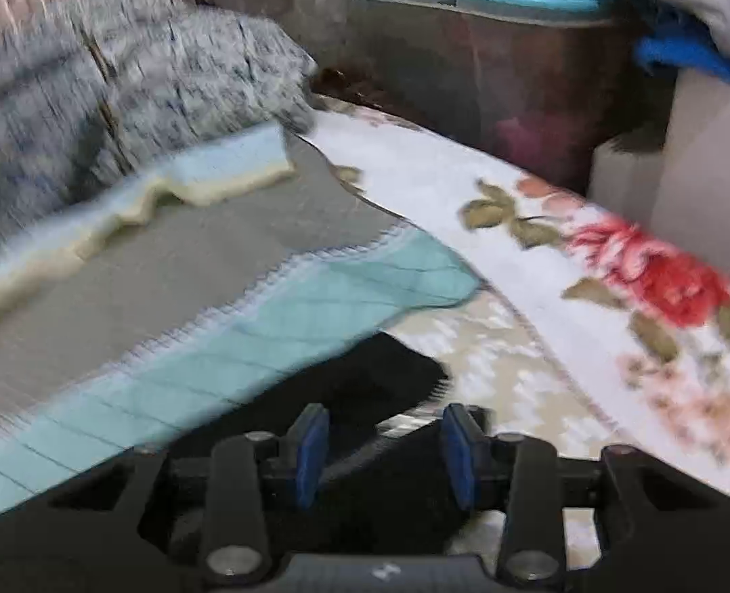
<question>How far does the point at (388, 376) lie from the point of view of this shot (cm)? Roughly is fine.</question>
<answer>Its depth is about 27 cm.</answer>
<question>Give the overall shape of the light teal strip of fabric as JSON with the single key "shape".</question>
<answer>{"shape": "long band"}</answer>
<question>From the surface at (254, 212), how far is the surface at (255, 265) (cm)? Roughly is fine.</question>
<answer>Looks like 7 cm.</answer>
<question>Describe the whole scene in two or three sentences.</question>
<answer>A black gripper with blue-tipped fingers points toward a surface covered with a floral cloth and a beige-and-white patterned one. Pieces of fabric lie on it, including black, light teal and grey ones, with a bunched, speckled grey textile at the upper left. A dark container and some pale objects are in the background, and the picture is somewhat blurry.</answer>
<question>How far apart are the surface at (644, 132) and the point at (388, 376) in real space, point to point (cm)? Roughly is fine.</question>
<answer>Somewhere around 32 cm.</answer>
<question>Tell which is farther away: the surface at (254, 212) or the surface at (607, 225).</question>
<answer>The surface at (254, 212) sits farther back.</answer>
